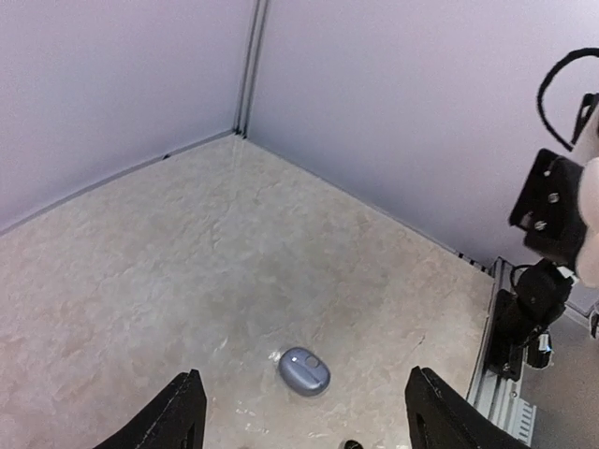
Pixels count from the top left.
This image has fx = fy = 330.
Question: what depth is point x=520, y=49 at
Answer: 0.444 metres

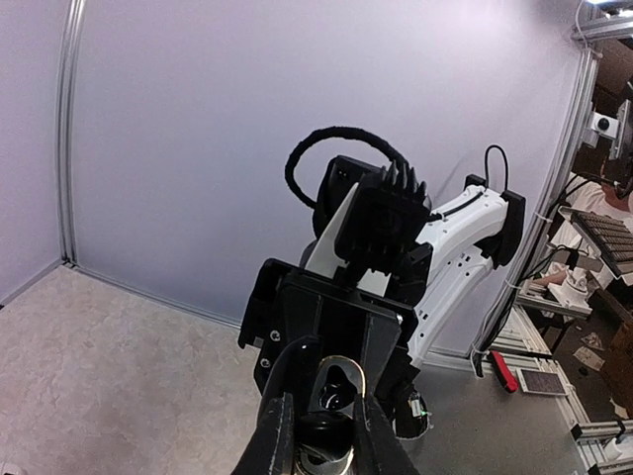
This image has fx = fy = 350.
Question: what depth is point x=393, y=342 at
Answer: 0.171 metres

